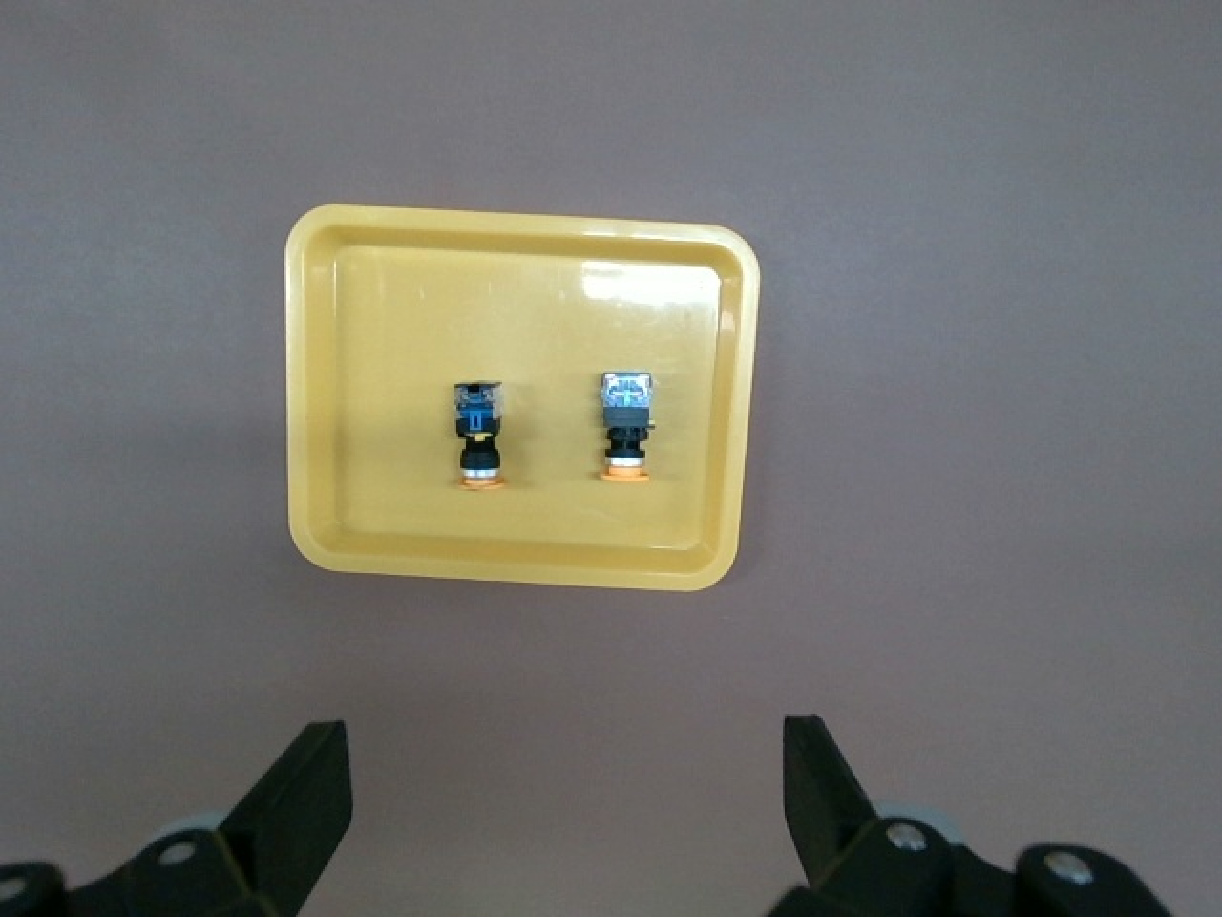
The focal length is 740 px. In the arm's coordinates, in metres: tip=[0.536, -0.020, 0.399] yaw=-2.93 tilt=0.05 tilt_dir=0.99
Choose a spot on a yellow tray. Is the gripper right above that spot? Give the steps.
Yellow tray: at (413, 304)
Going straight down, the gripper lands at: (613, 468)
Offset right in the image ≈ -0.145 m
Offset up in the image ≈ 0.119 m
Image right, in the arm's axes = (cos(yaw), sin(yaw)) = (cos(-2.93), sin(-2.93)) = (-0.978, -0.210)
Image up, in the arm's axes = (-sin(yaw), cos(yaw)) = (0.210, -0.978)
Move = offset right × image right + offset up × image up = -0.145 × (-0.978, -0.210) + 0.119 × (0.210, -0.978) = (0.167, -0.086) m
Target = tip + move = (0.536, -0.020) + (0.167, -0.086) = (0.703, -0.106) m
Distance to move = √(0.167² + (-0.086)²) = 0.188 m
Lined up (within 0.02 m)? 0.188 ≥ 0.02, so no
